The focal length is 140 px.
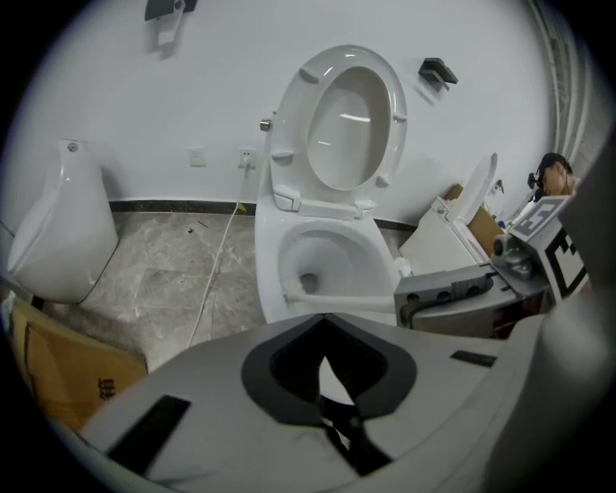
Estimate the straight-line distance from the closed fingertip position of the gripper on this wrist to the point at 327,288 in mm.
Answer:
421

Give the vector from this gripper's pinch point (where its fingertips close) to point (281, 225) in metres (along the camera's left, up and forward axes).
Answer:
(0.098, 0.093, 0.232)

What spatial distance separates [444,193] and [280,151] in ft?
4.491

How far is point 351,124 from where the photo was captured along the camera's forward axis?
1.048ft

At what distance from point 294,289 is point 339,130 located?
1.592ft

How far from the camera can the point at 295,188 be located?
35.4 centimetres

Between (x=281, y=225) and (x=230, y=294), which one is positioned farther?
(x=230, y=294)

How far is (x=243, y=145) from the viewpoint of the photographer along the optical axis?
535 millimetres

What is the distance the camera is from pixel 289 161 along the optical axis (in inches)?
11.98

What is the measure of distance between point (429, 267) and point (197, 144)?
147.2cm

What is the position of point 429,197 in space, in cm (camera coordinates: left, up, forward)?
(-91.7, 36.9, 100.3)

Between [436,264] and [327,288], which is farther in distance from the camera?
[436,264]

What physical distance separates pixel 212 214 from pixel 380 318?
3.235 feet

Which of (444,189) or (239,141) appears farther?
(444,189)

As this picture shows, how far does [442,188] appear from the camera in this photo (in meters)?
0.934

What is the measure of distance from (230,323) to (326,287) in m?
0.407

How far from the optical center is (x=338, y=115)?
0.297 metres

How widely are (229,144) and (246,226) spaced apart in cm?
44.1

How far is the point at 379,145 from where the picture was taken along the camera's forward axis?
334 millimetres

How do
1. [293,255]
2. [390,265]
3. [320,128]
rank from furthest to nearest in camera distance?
[293,255]
[390,265]
[320,128]

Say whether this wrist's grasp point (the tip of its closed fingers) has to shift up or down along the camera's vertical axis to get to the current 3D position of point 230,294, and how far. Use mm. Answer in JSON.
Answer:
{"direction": "down", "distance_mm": 168}

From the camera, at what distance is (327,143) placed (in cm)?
33.9

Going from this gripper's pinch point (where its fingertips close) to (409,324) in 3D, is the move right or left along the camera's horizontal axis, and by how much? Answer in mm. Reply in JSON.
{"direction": "right", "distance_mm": 87}

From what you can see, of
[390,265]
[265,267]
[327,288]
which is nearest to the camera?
[265,267]

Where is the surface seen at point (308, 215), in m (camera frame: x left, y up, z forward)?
(0.029, 0.074, 0.390)

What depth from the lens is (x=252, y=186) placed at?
0.705 m

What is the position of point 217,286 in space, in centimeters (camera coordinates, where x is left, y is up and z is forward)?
(44.4, -19.3, 54.0)
